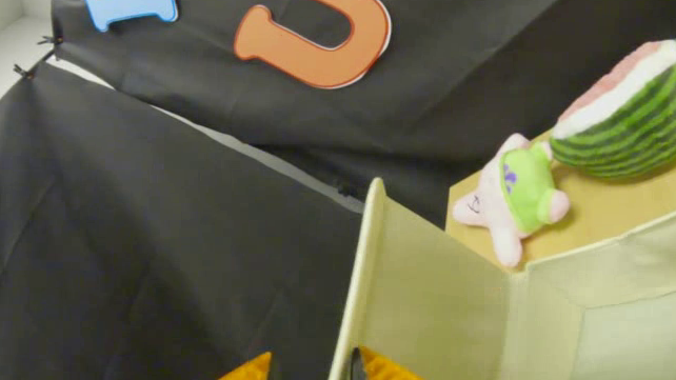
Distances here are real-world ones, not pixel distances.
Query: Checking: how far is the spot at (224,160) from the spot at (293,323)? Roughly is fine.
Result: 53 centimetres
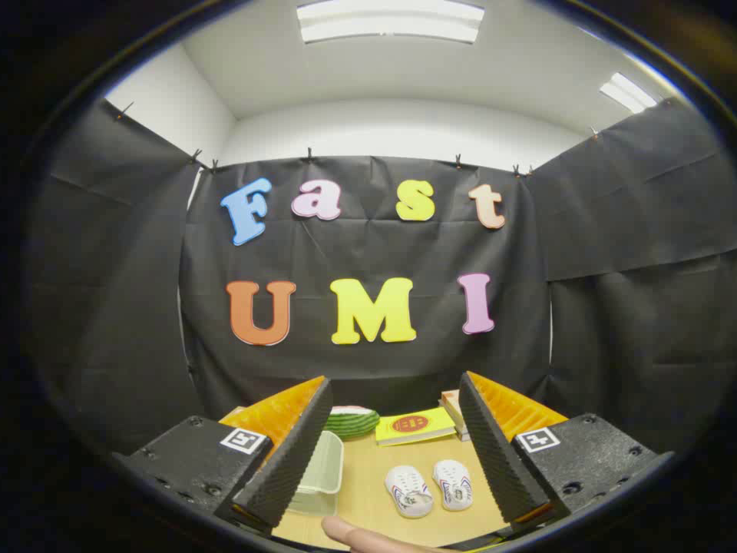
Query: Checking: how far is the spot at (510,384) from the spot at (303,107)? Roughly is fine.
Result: 235 centimetres
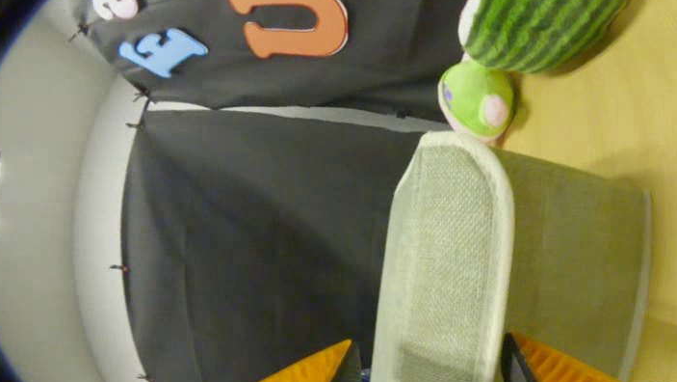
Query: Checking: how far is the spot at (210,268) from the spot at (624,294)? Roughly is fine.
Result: 109 centimetres
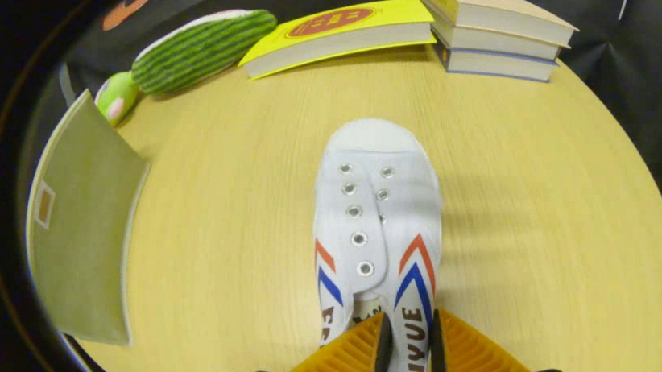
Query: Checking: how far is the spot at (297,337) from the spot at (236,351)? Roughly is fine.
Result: 6 centimetres
